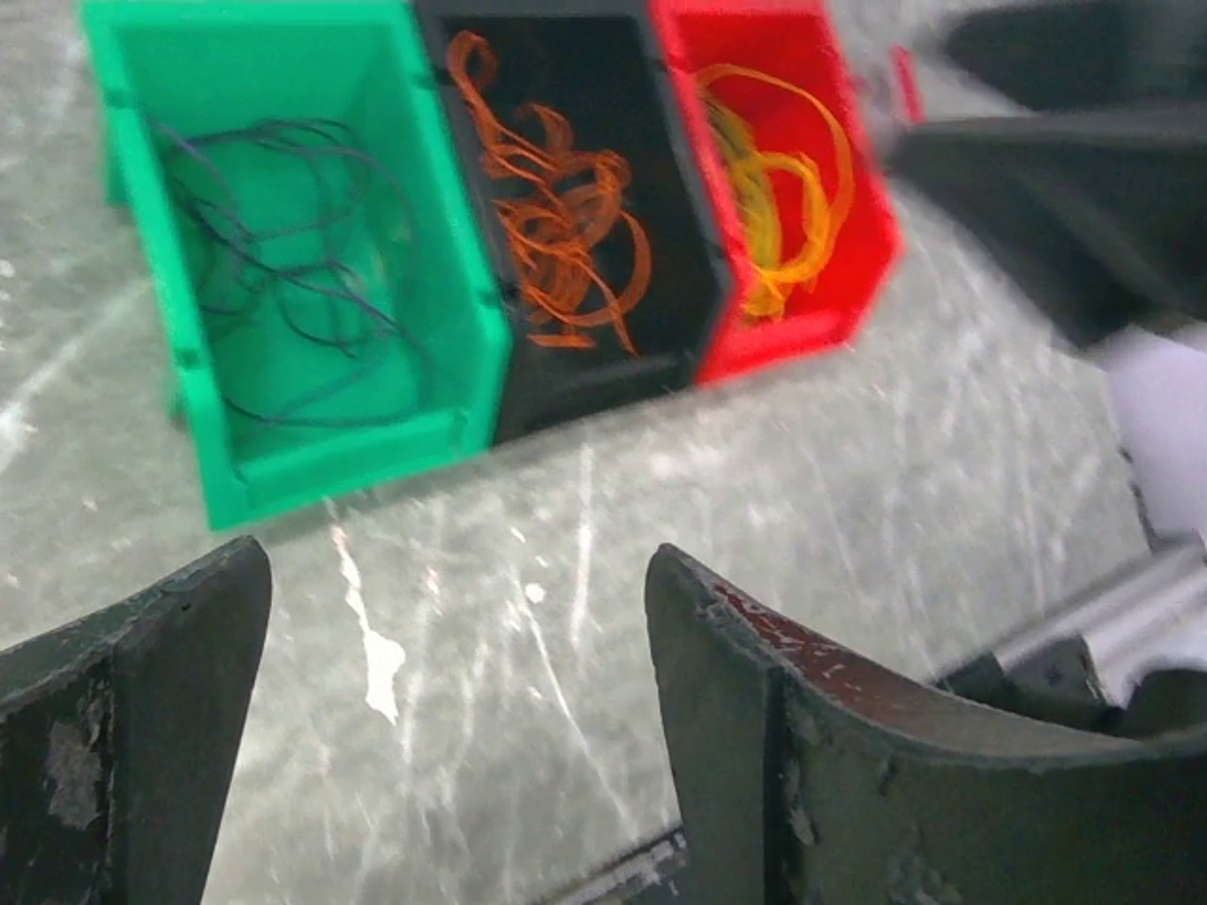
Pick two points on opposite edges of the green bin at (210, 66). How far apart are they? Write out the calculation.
Real size: about 12.1 cm
Edge pixels: (151, 269), (462, 175)
Size in the image = sqrt((462 - 151)^2 + (269 - 175)^2) = 325 px
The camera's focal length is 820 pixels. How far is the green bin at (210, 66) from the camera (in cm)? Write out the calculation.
Depth = focal length * real size / size in the image = 820 * 12.1 / 325 = 30.5 cm
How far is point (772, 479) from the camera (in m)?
0.464
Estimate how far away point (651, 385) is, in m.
0.393
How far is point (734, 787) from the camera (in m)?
0.096
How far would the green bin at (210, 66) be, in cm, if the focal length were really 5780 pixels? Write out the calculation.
Depth = focal length * real size / size in the image = 5780 * 12.1 / 325 = 215.2 cm
